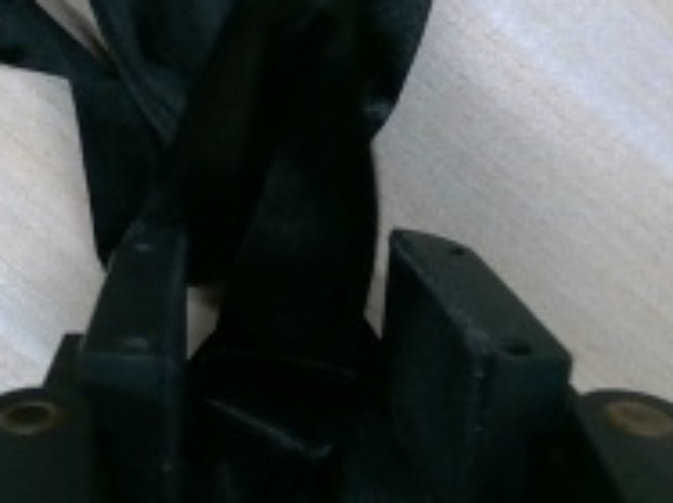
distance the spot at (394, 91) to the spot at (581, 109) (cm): 3.1
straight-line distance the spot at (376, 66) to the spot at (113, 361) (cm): 5.1
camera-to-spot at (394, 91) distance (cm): 11.6
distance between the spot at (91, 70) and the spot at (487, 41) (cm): 6.1
